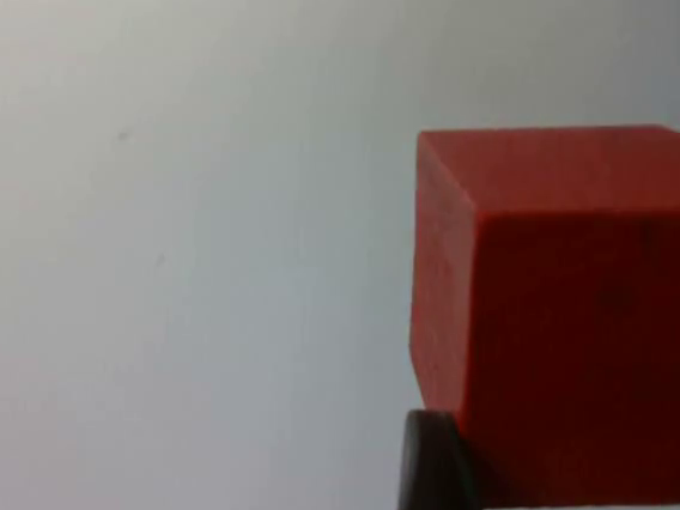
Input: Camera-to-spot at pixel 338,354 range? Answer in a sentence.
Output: It's about 0.280 m away.
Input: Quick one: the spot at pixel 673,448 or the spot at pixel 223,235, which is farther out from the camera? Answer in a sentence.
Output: My answer is the spot at pixel 223,235.
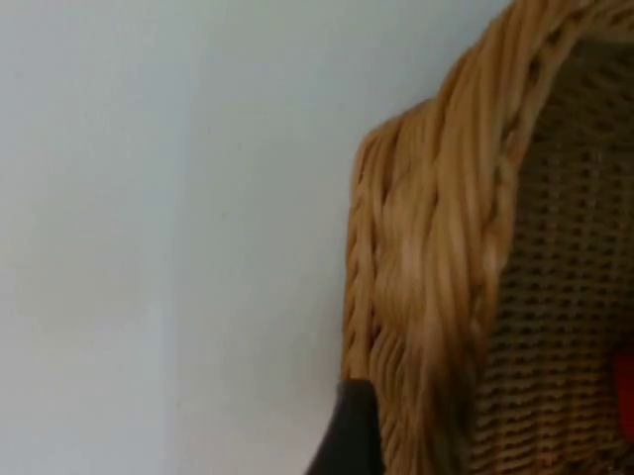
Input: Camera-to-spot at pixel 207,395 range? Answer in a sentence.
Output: It's about 0.171 m away.
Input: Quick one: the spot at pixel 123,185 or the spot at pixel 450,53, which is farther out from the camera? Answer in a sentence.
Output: My answer is the spot at pixel 450,53.
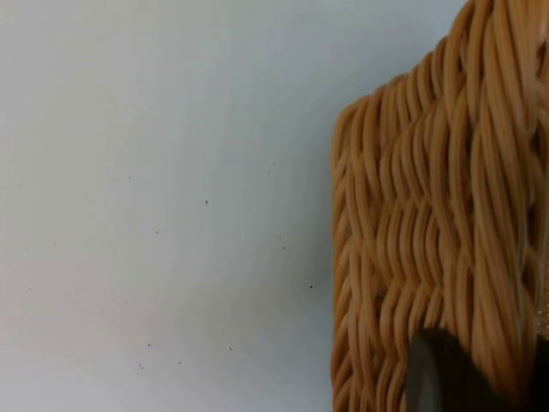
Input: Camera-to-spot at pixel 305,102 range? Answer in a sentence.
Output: It's about 0.283 m away.
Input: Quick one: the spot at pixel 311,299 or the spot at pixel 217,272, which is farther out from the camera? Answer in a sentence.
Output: My answer is the spot at pixel 311,299.
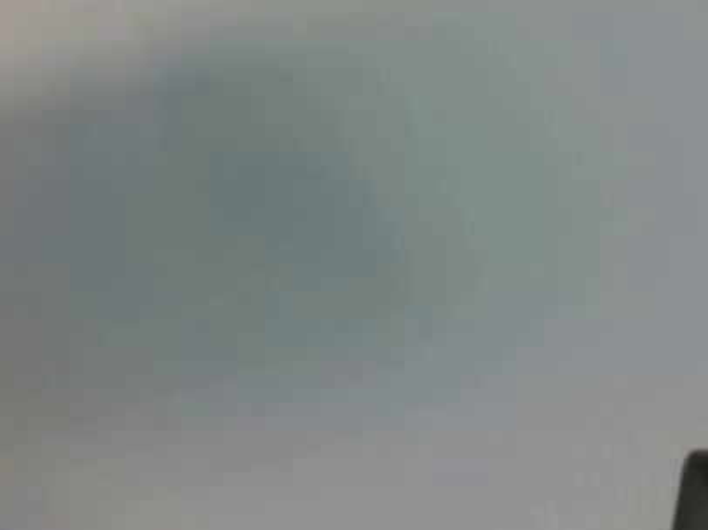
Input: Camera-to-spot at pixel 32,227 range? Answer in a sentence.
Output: It's about 0.536 m away.
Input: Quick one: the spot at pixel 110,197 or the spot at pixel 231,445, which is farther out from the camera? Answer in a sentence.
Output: My answer is the spot at pixel 110,197.
